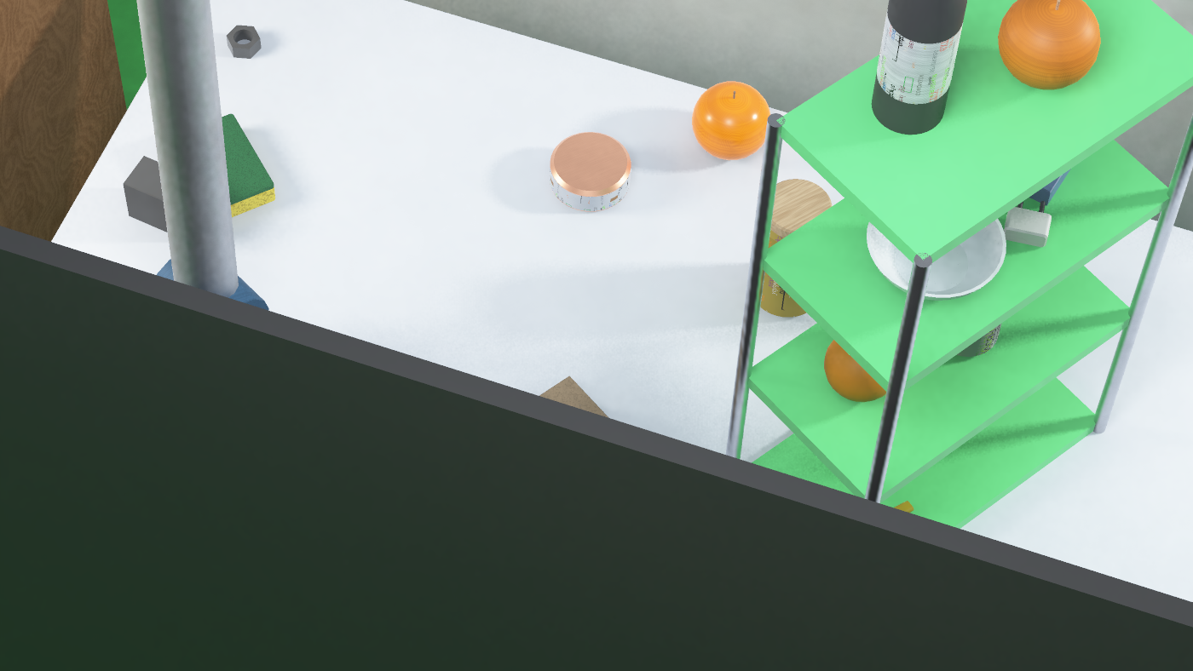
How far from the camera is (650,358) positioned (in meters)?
2.864

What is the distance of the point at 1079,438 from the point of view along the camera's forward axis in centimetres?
281.7

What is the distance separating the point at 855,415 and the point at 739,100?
0.492 metres

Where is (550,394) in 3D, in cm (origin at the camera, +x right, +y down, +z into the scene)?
(-4.6, 5.8, 278.5)

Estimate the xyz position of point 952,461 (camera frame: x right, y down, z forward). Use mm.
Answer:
(351, 125, 2788)

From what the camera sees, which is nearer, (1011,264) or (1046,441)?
(1011,264)

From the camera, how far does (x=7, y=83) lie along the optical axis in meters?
3.122

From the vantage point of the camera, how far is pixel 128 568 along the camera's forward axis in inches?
101.37

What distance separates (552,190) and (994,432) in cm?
53.4

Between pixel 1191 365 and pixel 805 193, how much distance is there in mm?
441

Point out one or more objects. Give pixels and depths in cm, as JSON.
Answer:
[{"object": "charger", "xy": [1028, 226], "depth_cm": 246.1}, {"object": "can", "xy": [590, 171], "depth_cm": 295.1}]

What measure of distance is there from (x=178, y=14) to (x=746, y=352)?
60.3 cm

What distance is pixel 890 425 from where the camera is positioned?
241.8 centimetres

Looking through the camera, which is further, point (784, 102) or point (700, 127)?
point (784, 102)

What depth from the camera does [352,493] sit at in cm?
231.1

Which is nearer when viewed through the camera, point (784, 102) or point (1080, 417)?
point (1080, 417)

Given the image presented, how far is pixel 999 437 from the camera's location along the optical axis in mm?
2805

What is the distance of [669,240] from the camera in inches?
116.02
